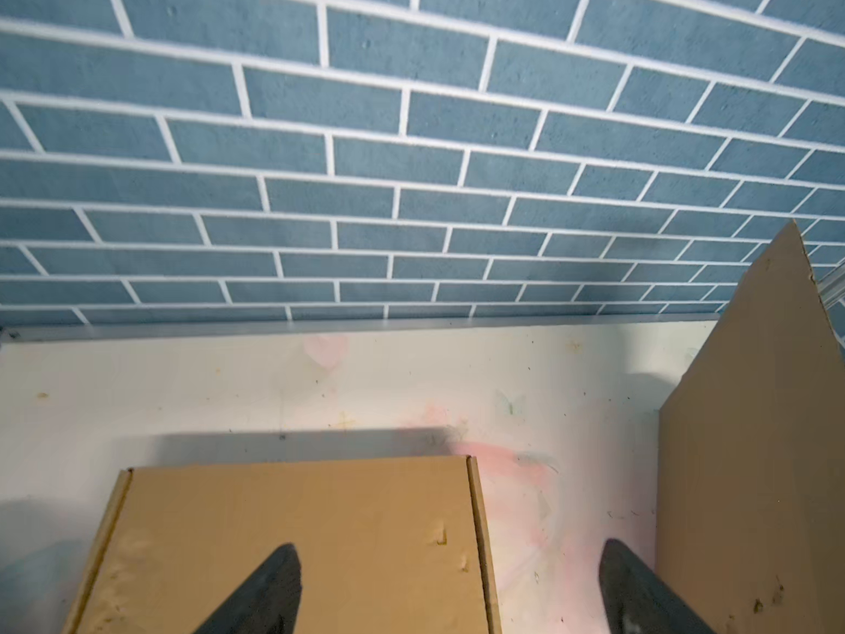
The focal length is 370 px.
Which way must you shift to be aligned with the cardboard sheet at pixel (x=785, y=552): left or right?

Right.

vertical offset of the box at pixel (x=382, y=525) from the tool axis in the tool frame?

Down 6.6 inches.

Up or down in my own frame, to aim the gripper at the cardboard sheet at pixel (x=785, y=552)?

Down.

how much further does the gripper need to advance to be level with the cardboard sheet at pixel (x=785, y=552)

~2.5 inches.

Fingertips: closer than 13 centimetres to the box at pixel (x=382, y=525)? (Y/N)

N.

